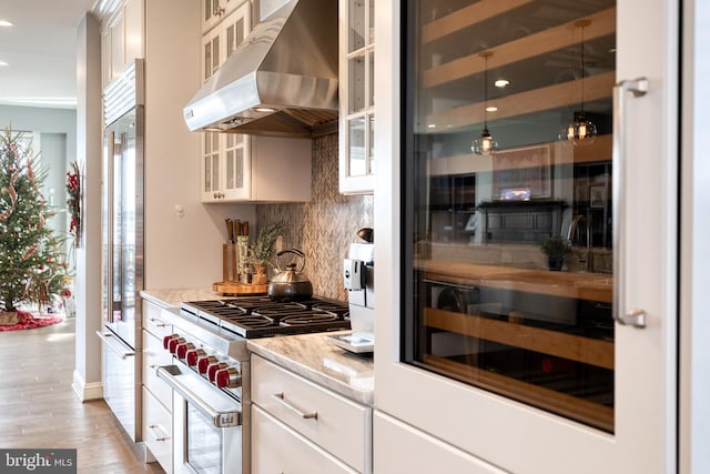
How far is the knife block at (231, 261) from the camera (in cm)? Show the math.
Edge pixels: (230, 241), (230, 281)
True size ≈ 22.9 cm
Apparent size = 281 − 241 = 40 px
Focal length ≈ 670 px
Distance from the camera = focal length × true size / apparent size = 670 × 22.9 / 40 = 383.6 cm
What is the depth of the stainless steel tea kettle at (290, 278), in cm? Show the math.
Edge pixels: (290, 248), (290, 301)
True size ≈ 24.2 cm
Apparent size = 301 − 248 = 53 px
Distance from the camera = focal length × true size / apparent size = 670 × 24.2 / 53 = 305.9 cm
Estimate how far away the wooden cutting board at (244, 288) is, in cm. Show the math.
Edge pixels: (212, 288), (268, 288)
True size ≈ 28.9 cm
Apparent size = 268 − 212 = 56 px
Distance from the camera = focal length × true size / apparent size = 670 × 28.9 / 56 = 345.8 cm
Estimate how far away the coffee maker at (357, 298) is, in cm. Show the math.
Edge pixels: (359, 229), (357, 353)
True size ≈ 37.0 cm
Apparent size = √((359 − 357)² + (353 − 229)²) = 124 px
Distance from the camera = focal length × true size / apparent size = 670 × 37.0 / 124 = 199.9 cm
